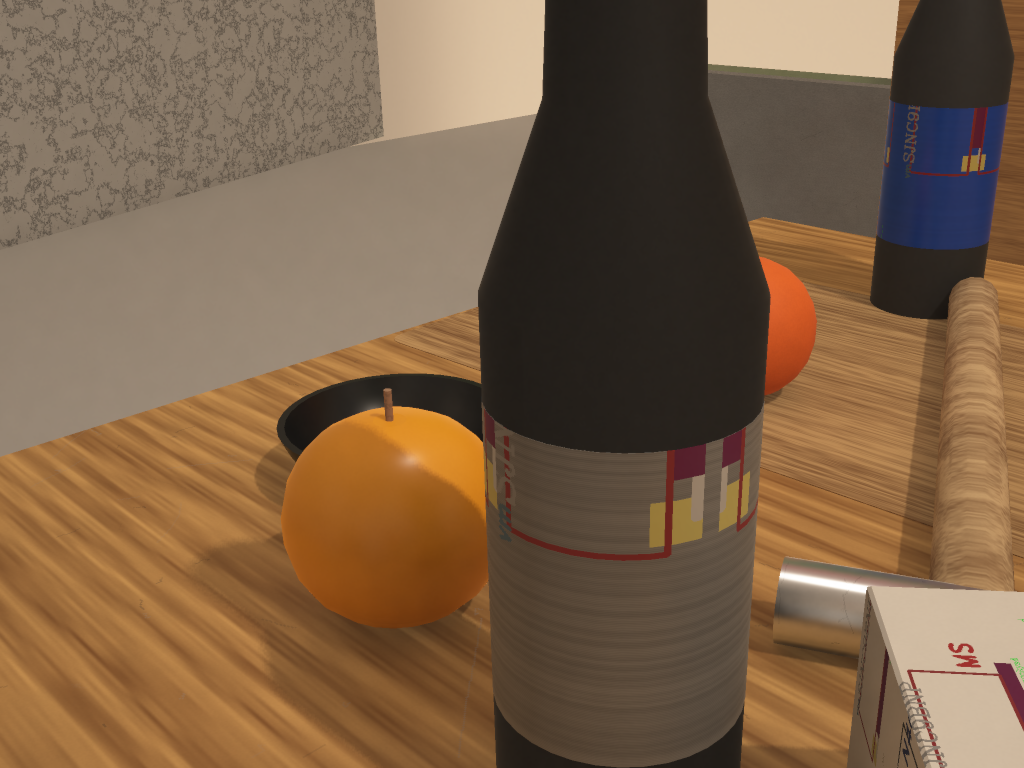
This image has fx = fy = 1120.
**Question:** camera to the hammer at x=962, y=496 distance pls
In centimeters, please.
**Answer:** 38.0 centimetres.

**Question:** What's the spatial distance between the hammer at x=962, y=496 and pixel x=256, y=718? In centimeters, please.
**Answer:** I'd say 24.1 centimetres.

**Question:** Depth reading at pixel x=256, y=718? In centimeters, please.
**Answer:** That's 32.0 centimetres.

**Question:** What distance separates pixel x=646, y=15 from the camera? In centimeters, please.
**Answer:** Approximately 19.7 centimetres.

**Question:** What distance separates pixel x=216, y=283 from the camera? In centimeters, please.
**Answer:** Close to 348.3 centimetres.

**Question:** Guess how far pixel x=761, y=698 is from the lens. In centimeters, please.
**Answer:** Estimated at 32.3 centimetres.

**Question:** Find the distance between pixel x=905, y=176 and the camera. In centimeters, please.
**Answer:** 60.2 centimetres from the camera.

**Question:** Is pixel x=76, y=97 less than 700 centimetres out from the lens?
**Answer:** Yes

